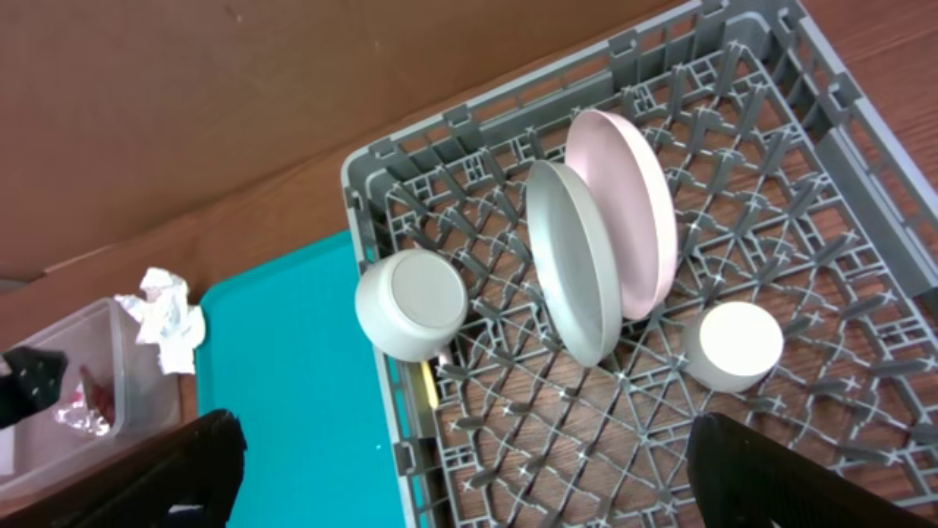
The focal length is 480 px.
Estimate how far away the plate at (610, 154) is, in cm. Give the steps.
Physical size ≈ 16.2 cm
Edge pixels: (593, 111), (663, 297)
Size in pixels = √((663 − 593)² + (297 − 111)²) = 199 px
Distance = focal length × physical size / size in pixels = 480 × 16.2 / 199 = 39.1 cm
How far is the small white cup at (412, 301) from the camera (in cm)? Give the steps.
Physical size ≈ 11.2 cm
Edge pixels: (372, 341), (450, 264)
Size in pixels = √((450 − 372)² + (341 − 264)²) = 110 px
Distance = focal length × physical size / size in pixels = 480 × 11.2 / 110 = 48.9 cm
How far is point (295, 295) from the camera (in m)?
0.646
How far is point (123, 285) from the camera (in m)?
0.770
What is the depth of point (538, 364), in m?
0.509
